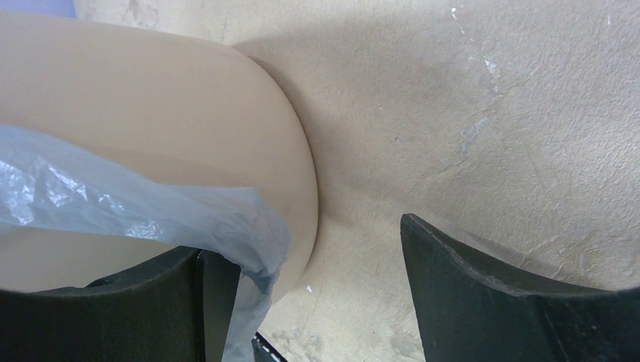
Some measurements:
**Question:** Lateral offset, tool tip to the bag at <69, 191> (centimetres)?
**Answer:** left: 6.9cm

